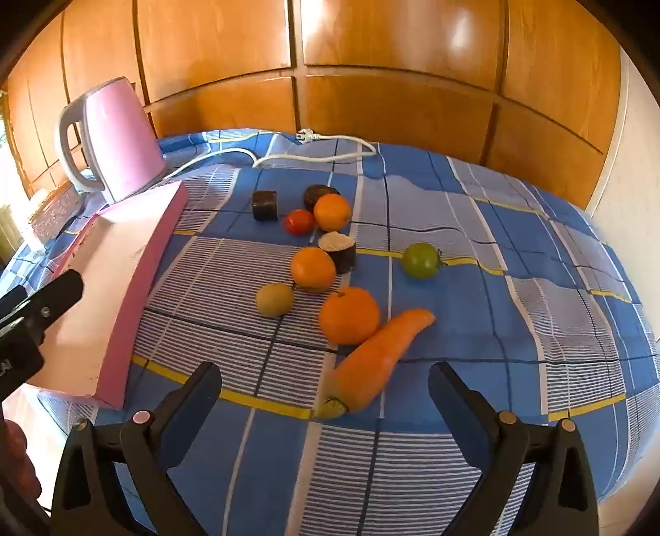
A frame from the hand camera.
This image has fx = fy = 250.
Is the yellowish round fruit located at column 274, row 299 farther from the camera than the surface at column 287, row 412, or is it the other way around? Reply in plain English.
I'd go with the yellowish round fruit located at column 274, row 299.
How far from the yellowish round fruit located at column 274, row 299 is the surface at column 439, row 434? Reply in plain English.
Straight line: 0.142 metres.
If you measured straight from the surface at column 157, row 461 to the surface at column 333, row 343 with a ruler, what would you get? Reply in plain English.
Best guess: 0.130 metres.
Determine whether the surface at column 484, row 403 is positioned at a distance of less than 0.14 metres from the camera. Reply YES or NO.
YES
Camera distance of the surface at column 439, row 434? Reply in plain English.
About 0.123 metres from the camera.
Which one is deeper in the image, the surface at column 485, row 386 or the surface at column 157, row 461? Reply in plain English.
I'd go with the surface at column 485, row 386.
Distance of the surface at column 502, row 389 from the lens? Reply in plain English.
I'd estimate 0.133 metres.
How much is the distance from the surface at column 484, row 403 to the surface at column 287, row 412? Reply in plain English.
About 0.110 metres, straight-line.
